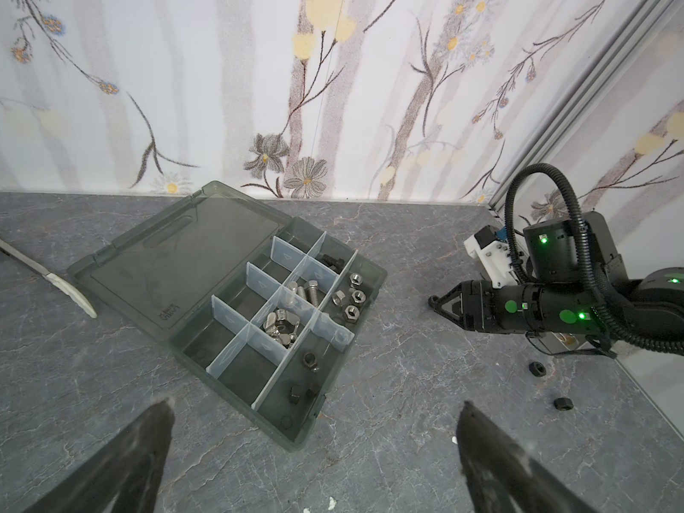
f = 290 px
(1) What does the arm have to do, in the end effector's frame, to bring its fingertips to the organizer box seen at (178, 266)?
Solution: left: 21.4 centimeters, then down: 13.8 centimeters, then forward: 34.6 centimeters
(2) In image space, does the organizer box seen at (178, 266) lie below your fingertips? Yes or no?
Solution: no
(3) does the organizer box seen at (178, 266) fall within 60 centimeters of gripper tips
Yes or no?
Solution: yes
